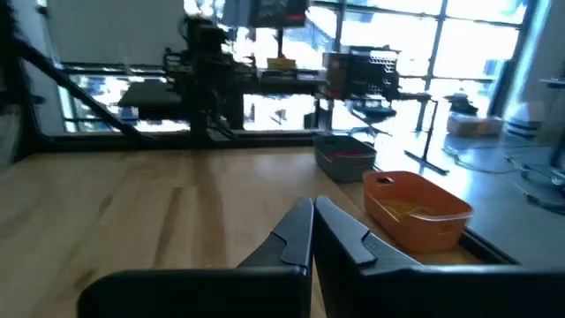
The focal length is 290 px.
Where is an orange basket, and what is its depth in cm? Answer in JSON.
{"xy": [401, 201], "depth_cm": 49.2}
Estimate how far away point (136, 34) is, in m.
2.882
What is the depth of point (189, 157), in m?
0.672
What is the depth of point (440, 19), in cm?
380.7
